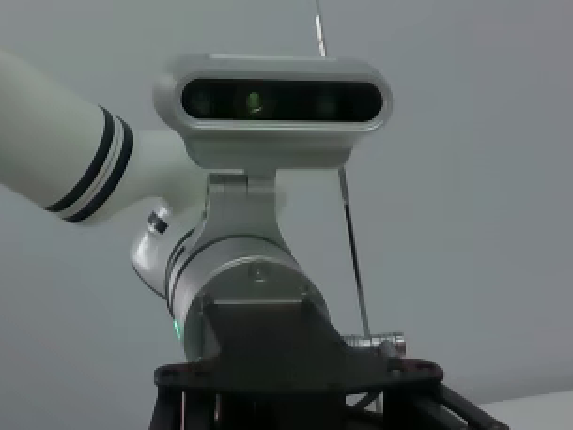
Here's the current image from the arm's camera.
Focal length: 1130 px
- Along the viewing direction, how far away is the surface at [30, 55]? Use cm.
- 83.0 cm
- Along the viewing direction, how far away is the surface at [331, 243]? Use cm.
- 86.6 cm
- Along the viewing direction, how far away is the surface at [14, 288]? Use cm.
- 84.7 cm
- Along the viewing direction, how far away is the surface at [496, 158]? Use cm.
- 86.5 cm
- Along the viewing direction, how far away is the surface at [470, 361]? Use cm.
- 88.5 cm
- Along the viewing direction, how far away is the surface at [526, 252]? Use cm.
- 87.6 cm
